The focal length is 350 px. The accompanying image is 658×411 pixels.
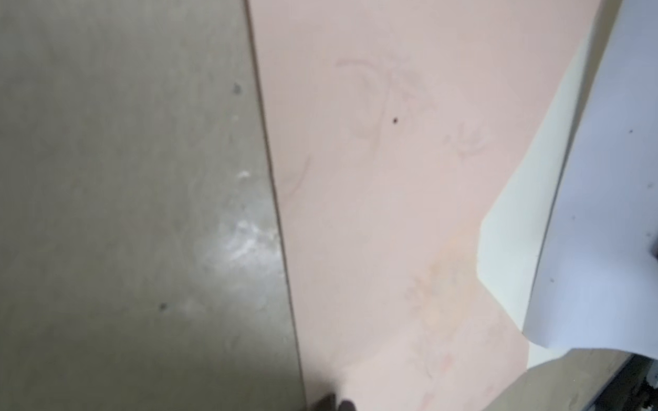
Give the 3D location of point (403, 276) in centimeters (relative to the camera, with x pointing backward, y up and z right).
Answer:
(-9.4, -1.8, 2.0)

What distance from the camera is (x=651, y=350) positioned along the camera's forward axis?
135mm

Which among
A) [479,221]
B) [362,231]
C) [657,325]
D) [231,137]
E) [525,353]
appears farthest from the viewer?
[525,353]

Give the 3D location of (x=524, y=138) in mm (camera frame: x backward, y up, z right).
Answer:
(-107, 19, 60)

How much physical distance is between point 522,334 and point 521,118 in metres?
0.094

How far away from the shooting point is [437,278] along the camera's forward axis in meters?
0.103

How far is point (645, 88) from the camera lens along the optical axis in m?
0.112

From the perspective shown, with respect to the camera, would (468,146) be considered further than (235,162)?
Yes

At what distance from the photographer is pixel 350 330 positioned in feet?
0.295

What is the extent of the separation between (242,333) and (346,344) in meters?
0.030

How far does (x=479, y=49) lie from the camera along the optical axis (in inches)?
3.35

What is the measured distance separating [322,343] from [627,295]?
0.126m

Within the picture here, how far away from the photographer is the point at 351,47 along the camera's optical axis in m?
0.068

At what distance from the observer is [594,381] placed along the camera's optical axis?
24.0 centimetres

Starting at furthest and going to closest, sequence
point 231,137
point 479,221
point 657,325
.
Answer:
point 657,325 → point 479,221 → point 231,137

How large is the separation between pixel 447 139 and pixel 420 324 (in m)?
0.052

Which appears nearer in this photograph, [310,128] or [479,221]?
[310,128]

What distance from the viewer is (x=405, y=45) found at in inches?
2.92

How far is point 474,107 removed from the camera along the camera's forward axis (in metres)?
0.090

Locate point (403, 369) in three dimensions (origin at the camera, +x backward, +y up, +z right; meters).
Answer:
(-0.107, -0.048, 0.023)

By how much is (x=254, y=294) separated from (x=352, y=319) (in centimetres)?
2.8

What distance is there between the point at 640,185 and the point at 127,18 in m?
0.155
